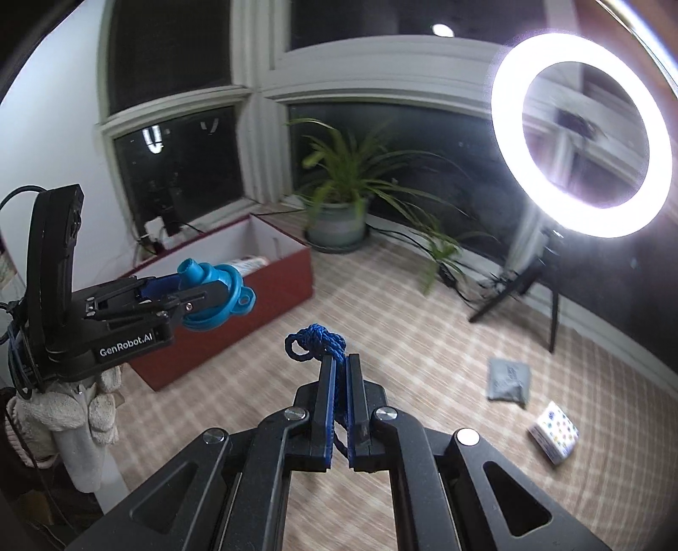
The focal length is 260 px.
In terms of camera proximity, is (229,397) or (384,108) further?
(384,108)

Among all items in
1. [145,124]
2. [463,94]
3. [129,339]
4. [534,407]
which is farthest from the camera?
[145,124]

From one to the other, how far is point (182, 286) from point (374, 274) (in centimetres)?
37.1

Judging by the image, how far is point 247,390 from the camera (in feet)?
1.018

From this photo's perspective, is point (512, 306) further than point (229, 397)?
Yes

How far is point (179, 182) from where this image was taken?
554mm

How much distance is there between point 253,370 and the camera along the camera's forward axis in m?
0.333

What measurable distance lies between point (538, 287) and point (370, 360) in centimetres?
39.4

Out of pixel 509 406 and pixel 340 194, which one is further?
pixel 340 194

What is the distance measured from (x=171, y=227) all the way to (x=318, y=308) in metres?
0.415

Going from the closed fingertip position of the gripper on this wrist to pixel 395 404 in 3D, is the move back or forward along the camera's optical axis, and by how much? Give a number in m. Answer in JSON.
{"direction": "forward", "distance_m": 0.167}

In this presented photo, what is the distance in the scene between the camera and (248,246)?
0.509m

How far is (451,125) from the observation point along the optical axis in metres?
0.386

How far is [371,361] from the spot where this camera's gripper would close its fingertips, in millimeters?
229

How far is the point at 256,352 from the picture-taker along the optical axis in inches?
14.07

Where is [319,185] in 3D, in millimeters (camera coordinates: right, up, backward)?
(-48, 250, -566)

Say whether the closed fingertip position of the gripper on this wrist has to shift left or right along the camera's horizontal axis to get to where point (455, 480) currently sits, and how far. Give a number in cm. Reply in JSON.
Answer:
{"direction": "right", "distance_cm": 3.3}

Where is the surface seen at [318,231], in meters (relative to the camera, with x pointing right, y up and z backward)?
(-0.043, 0.127, -0.521)

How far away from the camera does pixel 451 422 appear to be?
0.899 ft

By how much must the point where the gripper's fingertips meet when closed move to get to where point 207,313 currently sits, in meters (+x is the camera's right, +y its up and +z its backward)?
(-0.102, 0.022, -0.053)

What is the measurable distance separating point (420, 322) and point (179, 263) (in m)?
0.432

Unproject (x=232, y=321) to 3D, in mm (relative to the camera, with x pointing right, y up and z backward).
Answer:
(-150, -39, -344)

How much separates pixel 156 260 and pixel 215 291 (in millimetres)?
309

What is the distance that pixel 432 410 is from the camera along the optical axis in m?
0.288

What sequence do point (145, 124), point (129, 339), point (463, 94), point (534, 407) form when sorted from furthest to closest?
point (145, 124), point (463, 94), point (534, 407), point (129, 339)

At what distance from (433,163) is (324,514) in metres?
0.589

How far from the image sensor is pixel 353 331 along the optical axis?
1.274 ft
